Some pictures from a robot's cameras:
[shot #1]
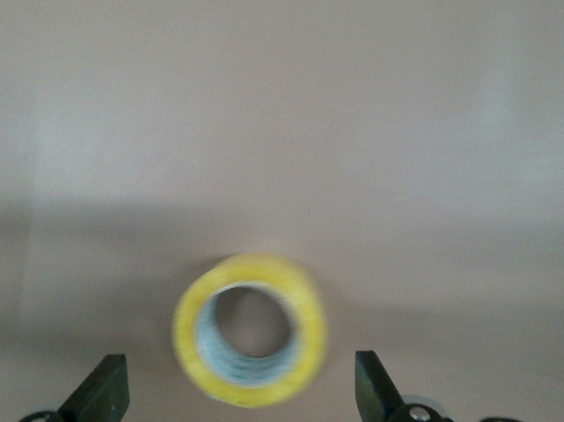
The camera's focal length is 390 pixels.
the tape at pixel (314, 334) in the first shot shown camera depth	12 inches
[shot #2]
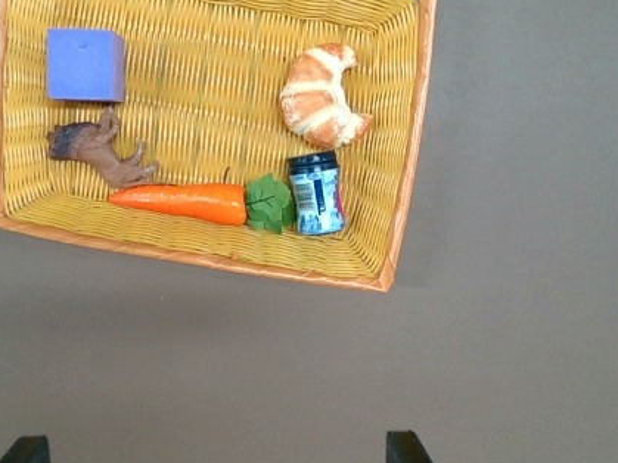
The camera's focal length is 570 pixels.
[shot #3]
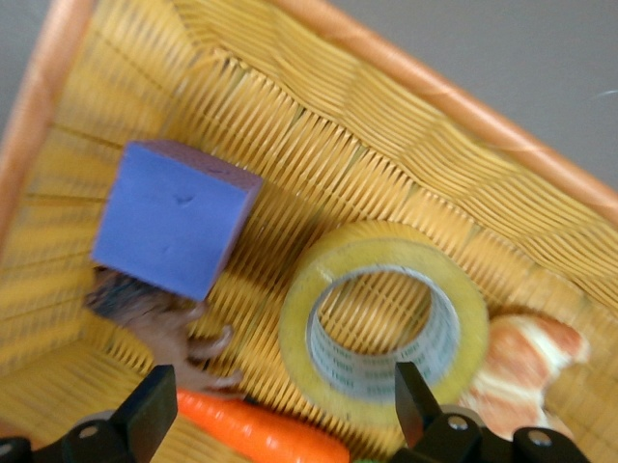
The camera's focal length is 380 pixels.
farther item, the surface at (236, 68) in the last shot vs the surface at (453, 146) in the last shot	the surface at (236, 68) in the last shot
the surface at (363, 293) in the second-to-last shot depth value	25 inches
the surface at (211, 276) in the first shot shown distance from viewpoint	12 inches
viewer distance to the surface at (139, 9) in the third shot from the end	12 inches
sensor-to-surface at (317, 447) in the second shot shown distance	25 inches
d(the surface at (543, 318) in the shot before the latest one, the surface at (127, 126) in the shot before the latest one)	19 inches
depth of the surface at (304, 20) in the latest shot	6 inches
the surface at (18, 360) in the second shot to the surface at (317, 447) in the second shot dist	14 inches
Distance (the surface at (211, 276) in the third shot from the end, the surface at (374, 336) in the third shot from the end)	6 inches
